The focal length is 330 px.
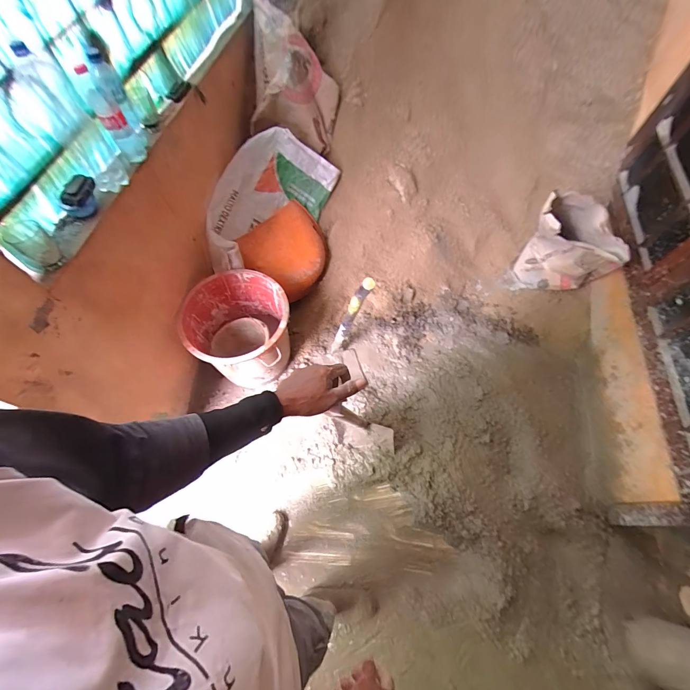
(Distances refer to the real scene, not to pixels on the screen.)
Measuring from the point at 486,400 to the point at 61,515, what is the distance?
1459mm

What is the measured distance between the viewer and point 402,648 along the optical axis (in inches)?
44.20

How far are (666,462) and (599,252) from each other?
719mm

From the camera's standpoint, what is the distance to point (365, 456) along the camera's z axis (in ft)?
4.431

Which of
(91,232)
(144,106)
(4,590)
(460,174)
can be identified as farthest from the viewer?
(460,174)

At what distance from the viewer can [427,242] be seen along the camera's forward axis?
5.108 ft

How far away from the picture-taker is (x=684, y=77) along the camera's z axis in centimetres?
118.8

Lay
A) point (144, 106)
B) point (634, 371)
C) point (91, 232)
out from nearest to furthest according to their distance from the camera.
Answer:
point (91, 232) → point (144, 106) → point (634, 371)

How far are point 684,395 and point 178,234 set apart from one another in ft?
5.748

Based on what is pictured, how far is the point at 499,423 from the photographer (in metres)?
1.403

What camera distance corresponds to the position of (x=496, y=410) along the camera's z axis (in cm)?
141.8

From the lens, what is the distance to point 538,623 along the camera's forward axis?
113.3 centimetres

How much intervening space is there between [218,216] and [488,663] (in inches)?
75.32

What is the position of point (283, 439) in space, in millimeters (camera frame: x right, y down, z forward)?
(-256, 397, 1386)

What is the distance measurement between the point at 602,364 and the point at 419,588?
115.6cm

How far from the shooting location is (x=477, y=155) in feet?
4.783

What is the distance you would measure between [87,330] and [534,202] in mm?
1807

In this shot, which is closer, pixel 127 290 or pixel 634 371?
pixel 127 290

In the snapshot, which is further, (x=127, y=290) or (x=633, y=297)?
(x=633, y=297)

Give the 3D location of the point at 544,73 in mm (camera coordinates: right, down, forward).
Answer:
(808, -1099, 1340)

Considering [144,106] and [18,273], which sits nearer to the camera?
[18,273]

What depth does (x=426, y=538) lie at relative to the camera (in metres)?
1.256

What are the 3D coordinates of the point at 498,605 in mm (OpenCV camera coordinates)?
(517, 879, 1118)
